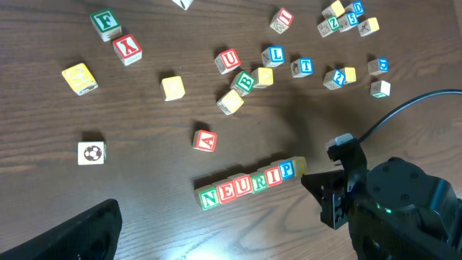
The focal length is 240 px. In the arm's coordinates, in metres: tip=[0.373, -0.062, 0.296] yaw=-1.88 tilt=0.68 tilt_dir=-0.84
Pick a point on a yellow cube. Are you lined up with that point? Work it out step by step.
Yellow cube: at (172, 87)
Where the gripper would land if it went straight down: (158, 171)
Gap right in the picture: about 0.011 m
Gap up in the picture: about 0.130 m
Picture right, in the arm's axes = (cos(yaw), sin(yaw)) = (cos(-1.88), sin(-1.88)) = (-0.304, -0.953)
Picture up, in the arm's axes = (-sin(yaw), cos(yaw)) = (0.953, -0.304)
Move = gap right * picture right + gap up * picture up = 0.011 * (-0.304, -0.953) + 0.130 * (0.953, -0.304) = (0.121, -0.050) m
Target = tip + move = (0.373, -0.062) + (0.121, -0.050) = (0.494, -0.112) m
Distance to move = sqrt(0.121^2 + (-0.050)^2) = 0.131 m
Lined up (within 0.02 m)? 0.131 >= 0.02, so no
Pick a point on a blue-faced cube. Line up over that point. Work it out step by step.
Blue-faced cube: at (273, 57)
Where the gripper would land if it went straight down: (158, 171)
Gap right in the picture: about 0.191 m
Gap up in the picture: about 0.210 m
Picture right, in the arm's axes = (cos(yaw), sin(yaw)) = (cos(-1.88), sin(-1.88)) = (-0.304, -0.953)
Picture up, in the arm's axes = (-sin(yaw), cos(yaw)) = (0.953, -0.304)
Move = gap right * picture right + gap up * picture up = 0.191 * (-0.304, -0.953) + 0.210 * (0.953, -0.304) = (0.142, -0.246) m
Target = tip + move = (0.373, -0.062) + (0.142, -0.246) = (0.515, -0.308) m
Distance to move = sqrt(0.142^2 + (-0.246)^2) = 0.284 m
Lined up before the move (within 0.02 m)? 0.284 >= 0.02, so no
